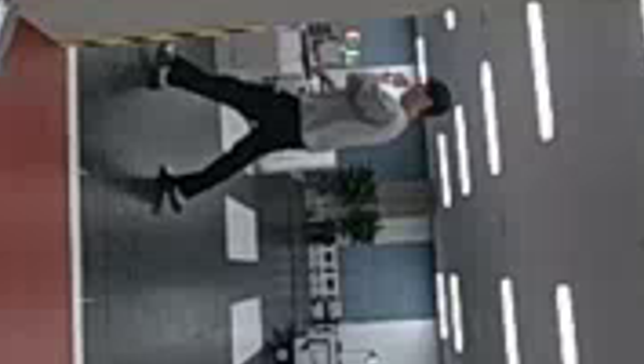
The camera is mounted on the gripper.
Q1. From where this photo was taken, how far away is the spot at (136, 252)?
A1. 404.2 centimetres

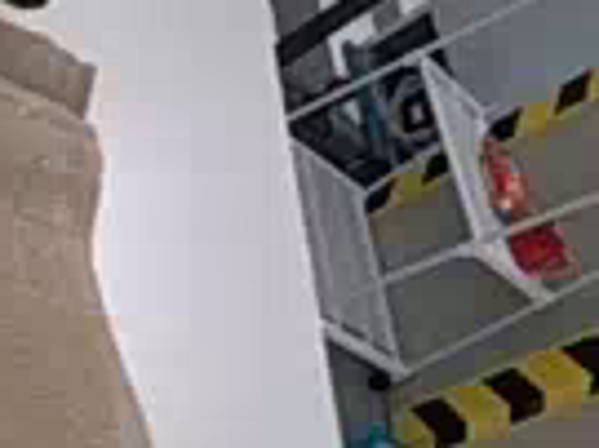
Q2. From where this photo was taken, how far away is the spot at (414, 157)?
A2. 266.5 centimetres

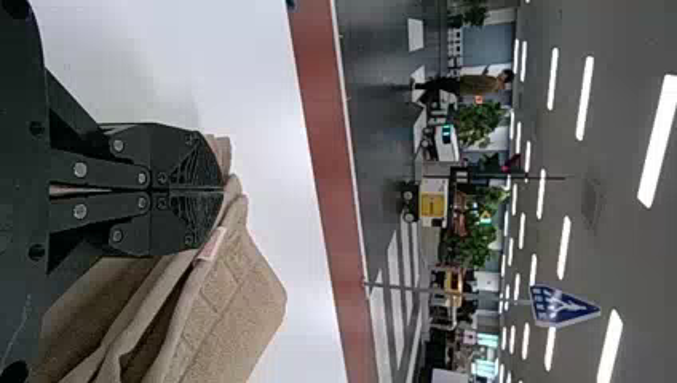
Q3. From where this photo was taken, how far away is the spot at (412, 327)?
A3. 640.9 centimetres

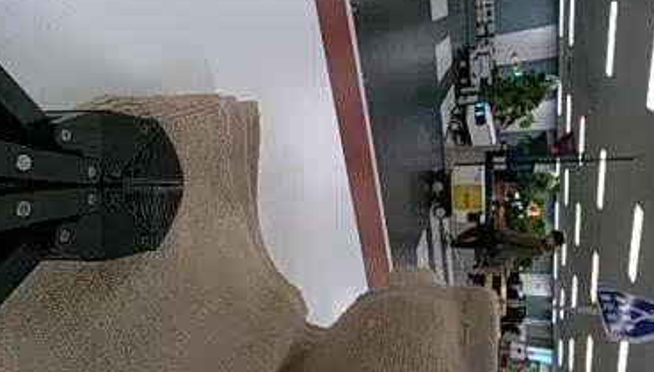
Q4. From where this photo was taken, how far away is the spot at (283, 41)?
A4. 32.3 centimetres

